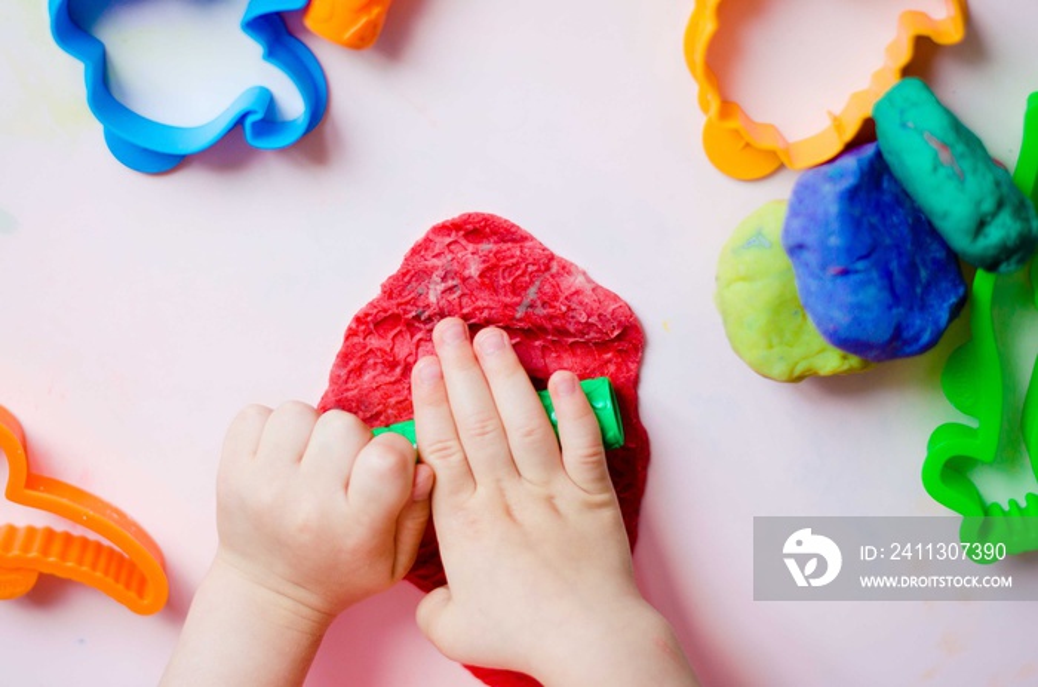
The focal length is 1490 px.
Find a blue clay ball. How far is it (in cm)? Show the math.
Pixel: (869, 260)
Edge pixels: (820, 166), (918, 353)
Span in the image = √((918 - 820)² + (353 - 166)²) = 211 px
Physical span ≈ 6.1 cm
Depth = focal length · physical span / span in the image = 1490 · 6.1 / 211 = 43.1 cm
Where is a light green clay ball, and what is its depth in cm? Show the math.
Pixel: (771, 306)
Edge pixels: (737, 227), (802, 377)
Span in the image = √((802 - 737)² + (377 - 227)²) = 163 px
Physical span ≈ 5.0 cm
Depth = focal length · physical span / span in the image = 1490 · 5.0 / 163 = 45.7 cm
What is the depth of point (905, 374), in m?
0.477
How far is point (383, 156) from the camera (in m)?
0.465
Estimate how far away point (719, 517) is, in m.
0.485
